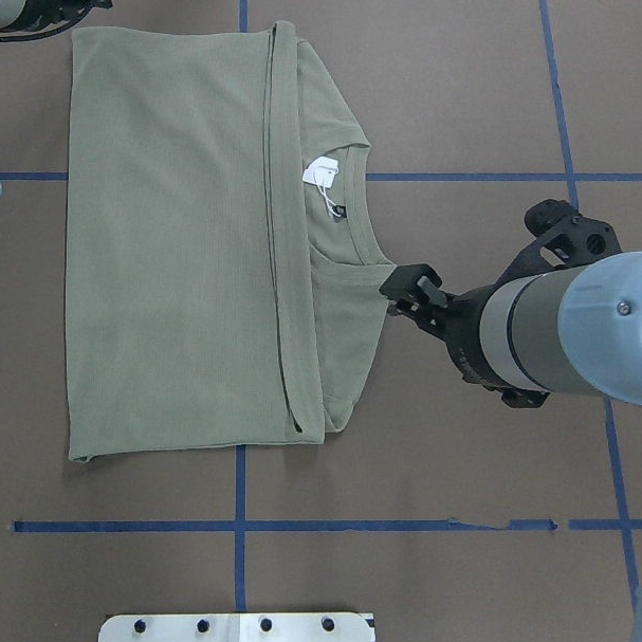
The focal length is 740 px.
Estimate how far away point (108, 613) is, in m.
0.72
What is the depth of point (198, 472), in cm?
77.8
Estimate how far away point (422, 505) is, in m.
0.77
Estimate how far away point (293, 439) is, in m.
0.78
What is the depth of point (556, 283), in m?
0.42
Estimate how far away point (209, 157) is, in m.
0.90
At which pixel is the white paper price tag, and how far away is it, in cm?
(322, 172), 89.7 cm
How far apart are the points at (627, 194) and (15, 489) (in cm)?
77.7
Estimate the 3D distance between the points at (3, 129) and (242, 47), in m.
0.32
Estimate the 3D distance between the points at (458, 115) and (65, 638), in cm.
73.8
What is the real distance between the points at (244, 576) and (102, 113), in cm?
55.6
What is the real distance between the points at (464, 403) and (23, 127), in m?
0.62
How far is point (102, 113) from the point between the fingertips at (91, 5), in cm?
12.5
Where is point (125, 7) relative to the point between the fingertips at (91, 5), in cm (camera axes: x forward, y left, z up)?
12.0, -1.8, 3.9
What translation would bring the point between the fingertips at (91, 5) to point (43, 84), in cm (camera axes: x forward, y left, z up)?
7.6, 7.8, -7.3
